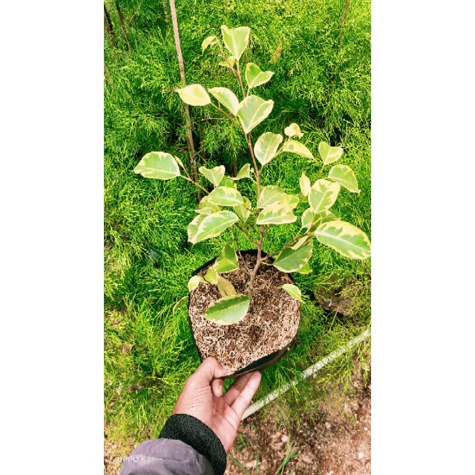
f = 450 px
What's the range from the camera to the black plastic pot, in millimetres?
The black plastic pot has a depth from the camera of 645 mm.
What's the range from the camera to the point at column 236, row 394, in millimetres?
The point at column 236, row 394 has a depth from the camera of 715 mm.
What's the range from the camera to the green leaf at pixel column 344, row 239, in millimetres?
The green leaf at pixel column 344, row 239 has a depth from the camera of 495 mm.
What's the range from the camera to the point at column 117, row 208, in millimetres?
The point at column 117, row 208 has a depth from the camera of 775 mm.
